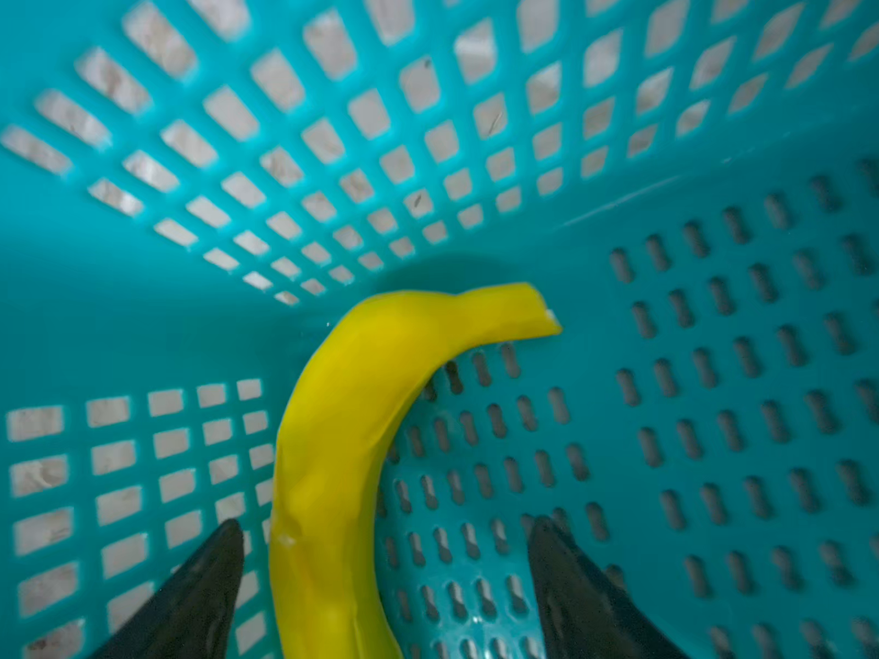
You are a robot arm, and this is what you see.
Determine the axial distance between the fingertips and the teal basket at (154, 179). Around 1.7 centimetres forward.
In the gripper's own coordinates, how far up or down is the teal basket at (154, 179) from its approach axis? For the arm to point straight at the teal basket at (154, 179), its up/down shift in gripper coordinates is 7.9 centimetres up.
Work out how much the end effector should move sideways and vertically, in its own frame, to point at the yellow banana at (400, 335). The gripper should go 0.5 centimetres right and 4.1 centimetres up.
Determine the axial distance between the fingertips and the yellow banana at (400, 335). Around 2.5 centimetres forward.
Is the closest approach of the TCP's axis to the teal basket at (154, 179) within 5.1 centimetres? no
